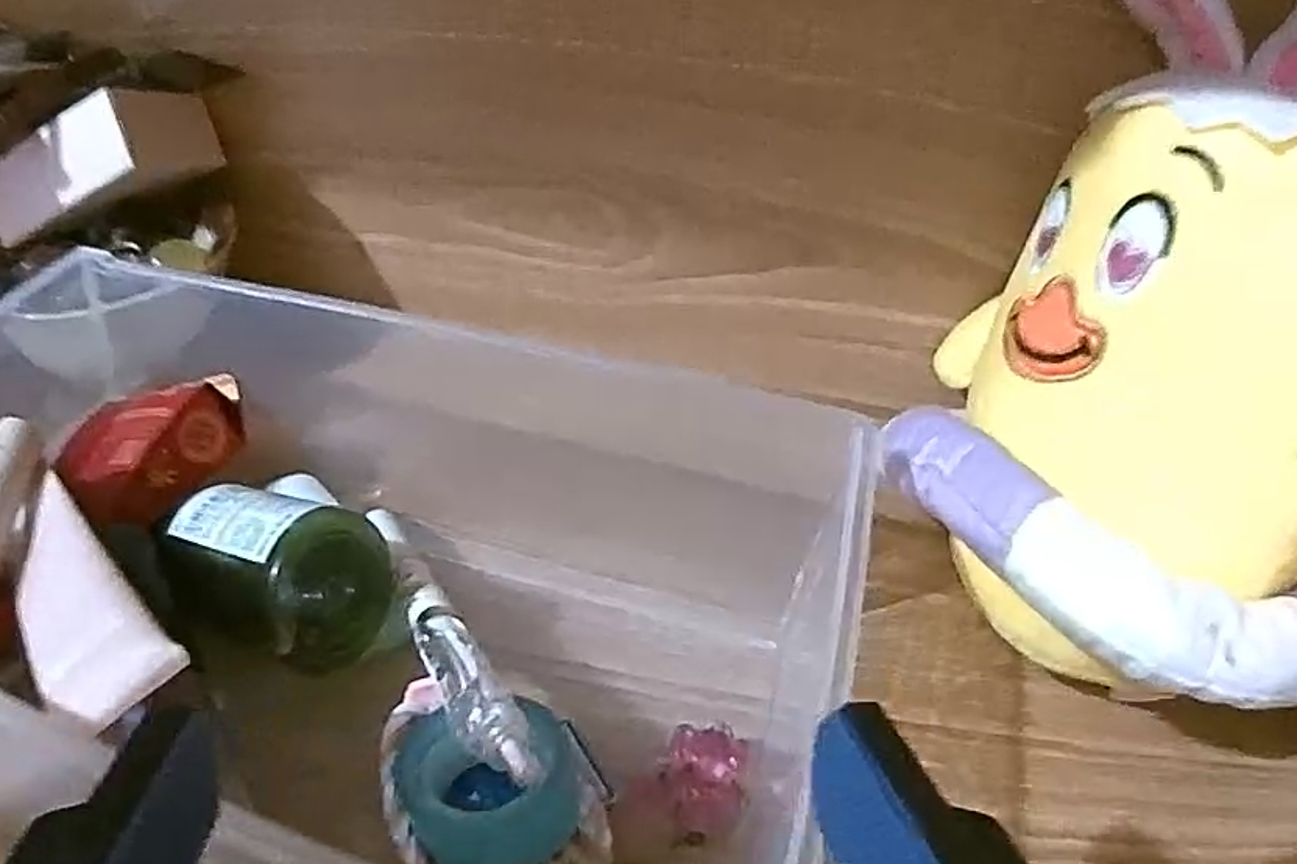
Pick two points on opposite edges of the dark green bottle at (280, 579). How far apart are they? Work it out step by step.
Real size ≈ 4.0 cm
Edges: (253, 649), (312, 498)
Apparent size = sqrt((312 - 253)^2 + (649 - 498)^2) = 162 px
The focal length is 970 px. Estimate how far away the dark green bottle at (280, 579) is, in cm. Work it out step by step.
Distance = focal length * real size / apparent size = 970 * 4.0 / 162 = 24.0 cm
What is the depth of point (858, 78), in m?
0.297
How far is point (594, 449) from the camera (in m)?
0.269
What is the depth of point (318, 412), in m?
0.296
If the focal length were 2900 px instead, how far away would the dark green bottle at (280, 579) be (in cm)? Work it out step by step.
Distance = focal length * real size / apparent size = 2900 * 4.0 / 162 = 71.6 cm
